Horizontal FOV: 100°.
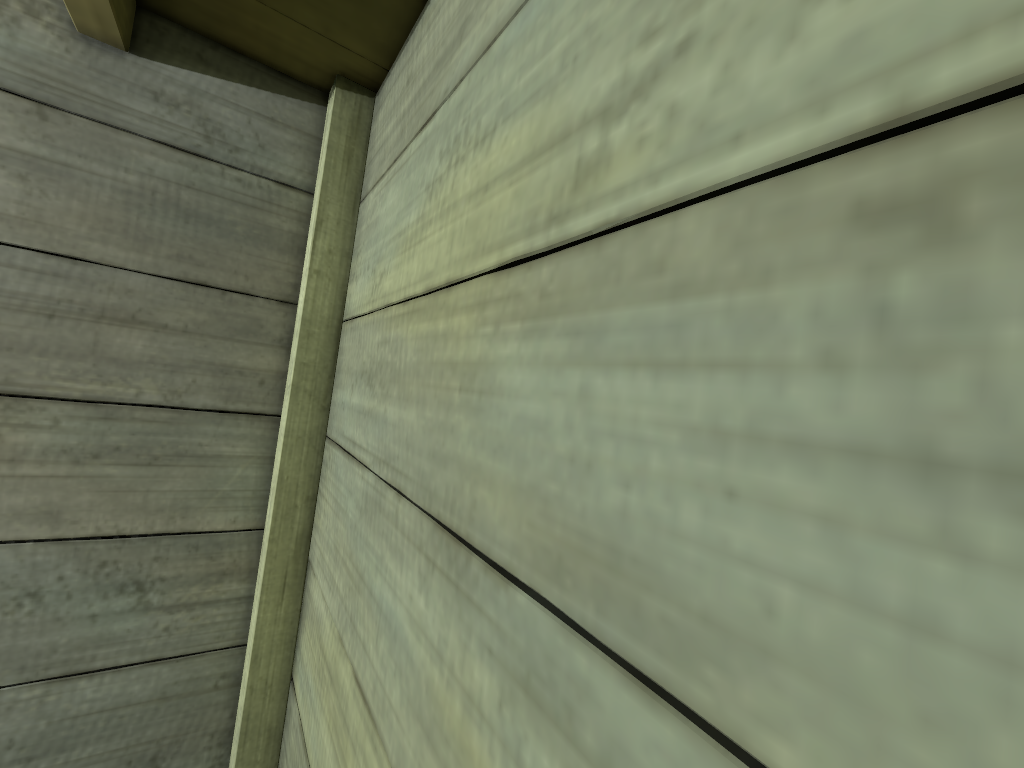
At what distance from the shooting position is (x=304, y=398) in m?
0.647

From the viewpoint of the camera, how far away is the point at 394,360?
17.27 inches

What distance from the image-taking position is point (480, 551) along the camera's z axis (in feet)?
0.852

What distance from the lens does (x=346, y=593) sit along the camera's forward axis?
473 millimetres

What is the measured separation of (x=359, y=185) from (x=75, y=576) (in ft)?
2.175

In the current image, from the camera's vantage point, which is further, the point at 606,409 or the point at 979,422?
the point at 606,409

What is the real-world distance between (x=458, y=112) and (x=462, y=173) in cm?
7.0

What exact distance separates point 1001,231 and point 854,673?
0.110m

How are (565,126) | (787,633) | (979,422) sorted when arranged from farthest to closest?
(565,126)
(787,633)
(979,422)

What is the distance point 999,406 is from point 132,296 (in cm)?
79.6

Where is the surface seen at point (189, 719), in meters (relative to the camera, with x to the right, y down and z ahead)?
(-0.476, 0.495, 0.637)

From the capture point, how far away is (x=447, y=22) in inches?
17.22

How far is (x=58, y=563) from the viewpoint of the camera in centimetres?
55.4

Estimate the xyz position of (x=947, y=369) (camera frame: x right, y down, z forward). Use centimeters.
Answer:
(10.2, -0.3, 10.1)

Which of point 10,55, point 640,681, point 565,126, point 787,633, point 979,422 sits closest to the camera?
point 979,422

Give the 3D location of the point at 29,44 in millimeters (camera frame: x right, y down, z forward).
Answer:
(-583, -410, 521)

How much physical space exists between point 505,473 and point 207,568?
2.093ft

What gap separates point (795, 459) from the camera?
0.409 ft

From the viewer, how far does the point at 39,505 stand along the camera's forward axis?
54.2cm

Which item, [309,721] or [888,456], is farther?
[309,721]

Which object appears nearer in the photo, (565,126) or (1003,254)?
(1003,254)

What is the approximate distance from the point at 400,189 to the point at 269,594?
595 millimetres

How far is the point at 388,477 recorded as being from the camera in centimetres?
40.9
